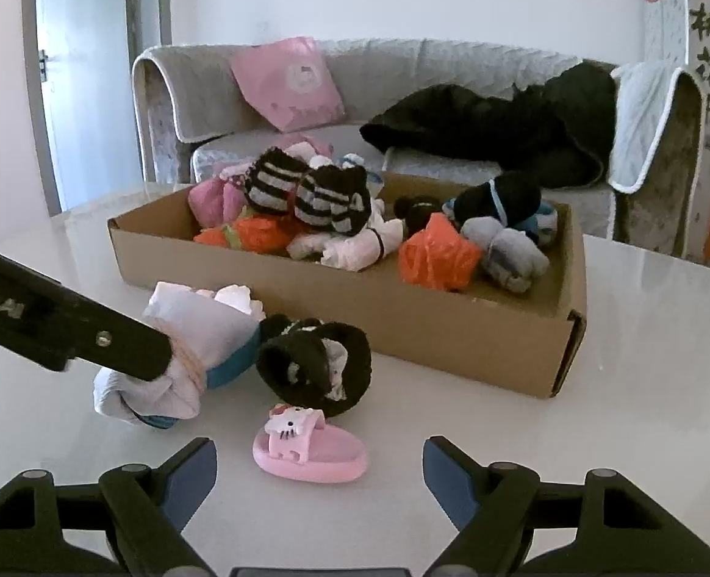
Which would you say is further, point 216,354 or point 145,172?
point 145,172

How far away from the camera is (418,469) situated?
17.4cm

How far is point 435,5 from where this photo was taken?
4.848 ft

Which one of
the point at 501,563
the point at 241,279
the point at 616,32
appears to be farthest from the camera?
the point at 616,32

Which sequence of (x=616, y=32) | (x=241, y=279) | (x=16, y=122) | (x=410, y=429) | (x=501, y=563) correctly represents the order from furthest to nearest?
1. (x=616, y=32)
2. (x=16, y=122)
3. (x=241, y=279)
4. (x=410, y=429)
5. (x=501, y=563)

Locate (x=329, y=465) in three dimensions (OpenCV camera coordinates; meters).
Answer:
(-0.009, 0.066, 0.160)

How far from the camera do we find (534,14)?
137.7cm

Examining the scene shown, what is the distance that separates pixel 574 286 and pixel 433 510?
135 mm

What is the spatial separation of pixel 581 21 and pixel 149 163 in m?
1.644

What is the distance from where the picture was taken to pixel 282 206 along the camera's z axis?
312 mm

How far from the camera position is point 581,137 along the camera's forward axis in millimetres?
982

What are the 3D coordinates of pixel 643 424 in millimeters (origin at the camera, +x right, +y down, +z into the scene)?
(151, 65, 193)

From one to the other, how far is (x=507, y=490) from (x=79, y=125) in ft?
8.469

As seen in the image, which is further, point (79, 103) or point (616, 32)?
point (79, 103)

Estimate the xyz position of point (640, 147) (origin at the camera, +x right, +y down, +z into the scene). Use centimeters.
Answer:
(65.1, -33.8, 85.0)

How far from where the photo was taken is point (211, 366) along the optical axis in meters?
0.204

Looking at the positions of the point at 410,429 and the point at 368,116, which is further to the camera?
the point at 368,116

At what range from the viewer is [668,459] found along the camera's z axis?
0.559 feet

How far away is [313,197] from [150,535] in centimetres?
26.2

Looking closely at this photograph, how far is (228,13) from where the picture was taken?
1.695 m

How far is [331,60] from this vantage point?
1.575 metres

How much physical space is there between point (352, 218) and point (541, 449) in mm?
195

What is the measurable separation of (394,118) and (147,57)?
0.773m
